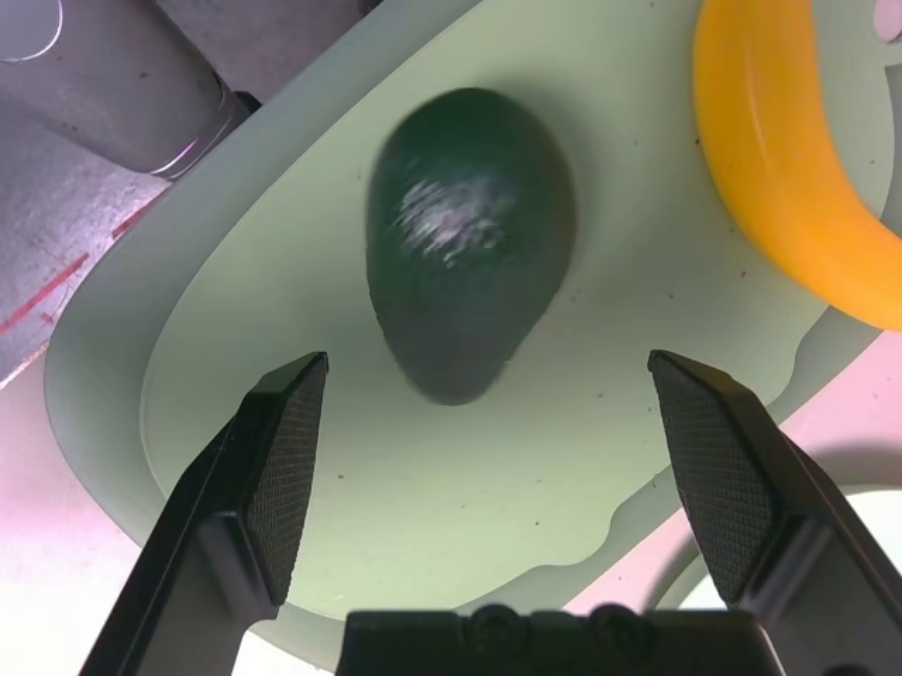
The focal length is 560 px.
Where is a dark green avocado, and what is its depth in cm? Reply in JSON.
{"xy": [471, 204], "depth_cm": 16.0}
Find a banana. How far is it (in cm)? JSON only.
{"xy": [781, 182], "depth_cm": 18.0}
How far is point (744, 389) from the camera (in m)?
0.10
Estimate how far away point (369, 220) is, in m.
0.18
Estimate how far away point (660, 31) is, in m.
0.18
